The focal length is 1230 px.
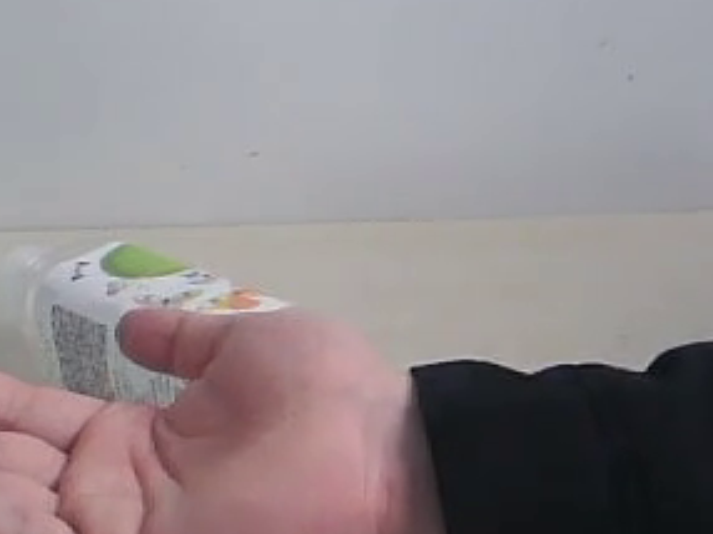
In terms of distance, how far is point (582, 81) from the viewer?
2.161ft

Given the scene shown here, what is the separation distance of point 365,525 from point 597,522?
0.05 m

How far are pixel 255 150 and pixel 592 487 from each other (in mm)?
444

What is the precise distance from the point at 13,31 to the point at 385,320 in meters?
0.26

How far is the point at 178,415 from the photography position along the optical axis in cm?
30.3

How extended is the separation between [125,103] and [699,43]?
0.31 metres

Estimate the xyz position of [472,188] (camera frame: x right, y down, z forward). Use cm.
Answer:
(6.5, -4.4, 69.3)

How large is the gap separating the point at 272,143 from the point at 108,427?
1.297 ft

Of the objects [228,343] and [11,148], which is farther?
[11,148]

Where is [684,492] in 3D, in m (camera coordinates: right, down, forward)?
(0.073, 0.050, 0.273)

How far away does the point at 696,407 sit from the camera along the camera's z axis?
28.6 centimetres

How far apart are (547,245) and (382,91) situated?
0.402ft

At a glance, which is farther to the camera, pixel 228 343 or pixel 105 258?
pixel 105 258

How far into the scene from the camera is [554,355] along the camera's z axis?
0.56m

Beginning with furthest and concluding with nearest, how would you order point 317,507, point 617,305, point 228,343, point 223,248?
point 223,248 → point 617,305 → point 228,343 → point 317,507

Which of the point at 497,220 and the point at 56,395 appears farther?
the point at 497,220

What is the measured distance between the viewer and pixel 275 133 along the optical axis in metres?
0.68

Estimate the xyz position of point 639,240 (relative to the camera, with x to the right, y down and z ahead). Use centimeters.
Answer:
(15.4, -1.4, 66.7)

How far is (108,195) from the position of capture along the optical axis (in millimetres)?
708

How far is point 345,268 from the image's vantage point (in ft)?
2.15

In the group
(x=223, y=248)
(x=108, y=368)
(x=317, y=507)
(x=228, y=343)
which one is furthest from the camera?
(x=223, y=248)

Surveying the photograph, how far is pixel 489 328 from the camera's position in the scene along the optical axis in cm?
59.1

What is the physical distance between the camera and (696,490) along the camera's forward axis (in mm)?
273
